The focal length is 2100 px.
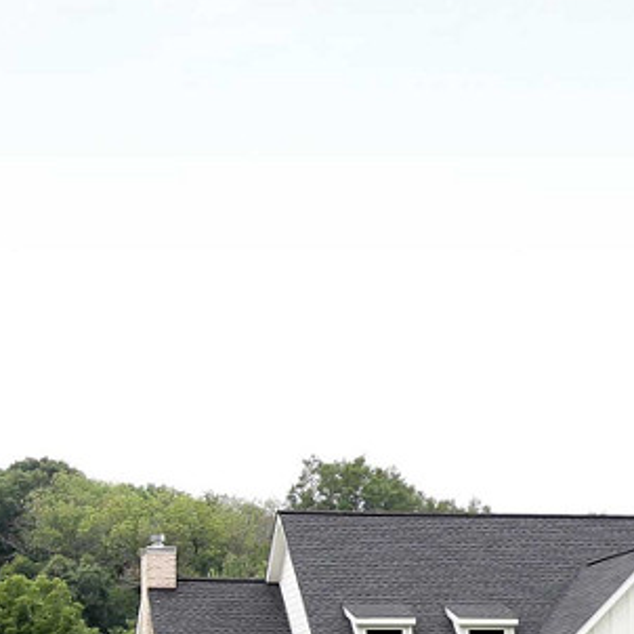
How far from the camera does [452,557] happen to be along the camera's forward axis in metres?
45.6

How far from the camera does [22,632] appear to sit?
217 ft

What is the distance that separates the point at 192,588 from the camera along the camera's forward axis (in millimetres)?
46538

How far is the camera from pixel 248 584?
46761 mm

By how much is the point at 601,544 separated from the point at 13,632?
83.5ft

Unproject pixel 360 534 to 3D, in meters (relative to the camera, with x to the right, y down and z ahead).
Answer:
(0.94, 4.74, 45.66)

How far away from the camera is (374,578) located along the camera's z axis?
44.4 meters

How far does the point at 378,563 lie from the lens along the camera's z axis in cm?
4489

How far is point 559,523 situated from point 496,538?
176cm

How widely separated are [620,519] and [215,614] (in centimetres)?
957

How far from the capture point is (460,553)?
1802 inches

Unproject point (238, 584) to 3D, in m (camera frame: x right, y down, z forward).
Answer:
(-1.76, 5.99, 46.72)

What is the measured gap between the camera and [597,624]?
41060mm

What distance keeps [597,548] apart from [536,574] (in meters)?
1.89

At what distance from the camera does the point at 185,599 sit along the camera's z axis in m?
46.0

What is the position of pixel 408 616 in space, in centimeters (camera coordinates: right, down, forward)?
(188, 614, 4290)

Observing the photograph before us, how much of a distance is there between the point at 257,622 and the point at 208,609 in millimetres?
1145
